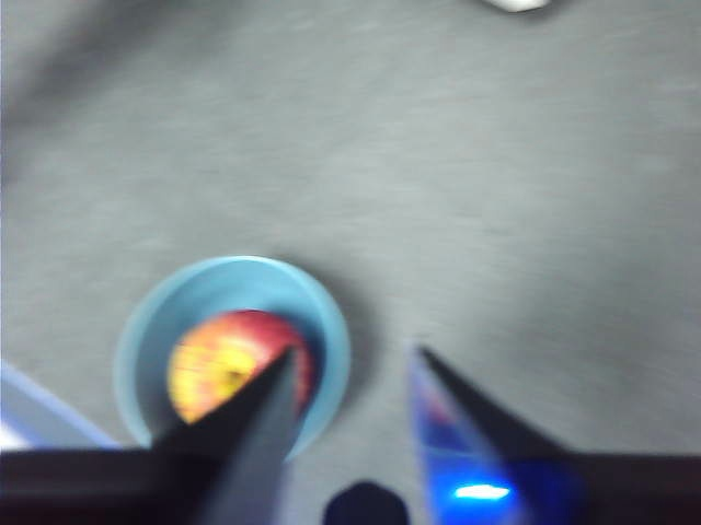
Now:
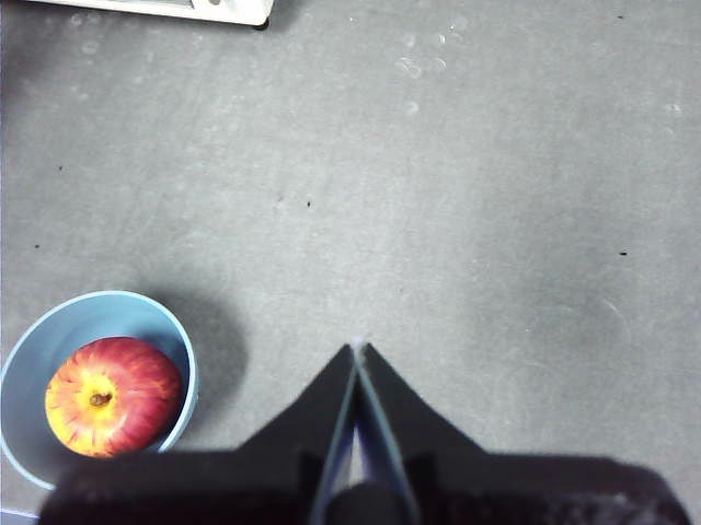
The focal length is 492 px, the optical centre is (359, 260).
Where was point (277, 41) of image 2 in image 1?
[531, 32]
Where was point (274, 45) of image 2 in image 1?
[525, 36]
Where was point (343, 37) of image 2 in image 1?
[608, 53]
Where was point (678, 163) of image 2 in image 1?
out of view
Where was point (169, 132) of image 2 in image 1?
[379, 97]
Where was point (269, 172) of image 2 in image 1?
[473, 181]
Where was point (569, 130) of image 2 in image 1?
out of view
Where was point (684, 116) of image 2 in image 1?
out of view
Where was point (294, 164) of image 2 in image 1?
[503, 182]
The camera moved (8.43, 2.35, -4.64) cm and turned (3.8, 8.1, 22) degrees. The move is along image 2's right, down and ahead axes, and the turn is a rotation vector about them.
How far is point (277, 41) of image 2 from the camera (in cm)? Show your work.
Match in image 1: (531, 32)
Lens distortion: small
With the camera's turn undone = (531, 32) rotated by (-3.8, -8.1, -22) degrees = (369, 43)
Shift in x = 369 − 277 = 92 px
Pixels from centre = 369 − 359 = 10 px
Depth = (focal length × move right − pixels from centre × move ahead) / shift = (492 × 8.43 − 10 × (-4.64)) / 92 = (4147.56 − (-46.4)) / 92 = 4193.96 / 92 = 45.6 cm
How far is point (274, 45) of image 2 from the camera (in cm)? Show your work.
Match in image 1: (525, 36)
Lens distortion: small
With the camera's turn undone = (525, 36) rotated by (-3.8, -8.1, -22) degrees = (365, 48)
Shift in x = 365 − 274 = 91 px
Pixels from centre = 365 − 359 = 6 px
Depth = (focal length × move right − pixels from centre × move ahead) / shift = (492 × 8.43 − 6 × (-4.64)) / 91 = (4147.56 − (-27.84)) / 91 = 4175.4 / 91 = 45.9 cm
